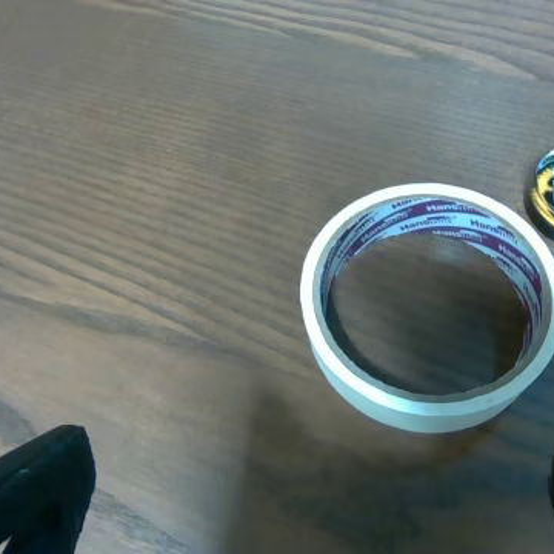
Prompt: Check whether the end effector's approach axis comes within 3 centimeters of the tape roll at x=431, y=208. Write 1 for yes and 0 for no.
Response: 0

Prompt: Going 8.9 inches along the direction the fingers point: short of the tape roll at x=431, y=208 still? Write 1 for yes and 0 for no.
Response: 0

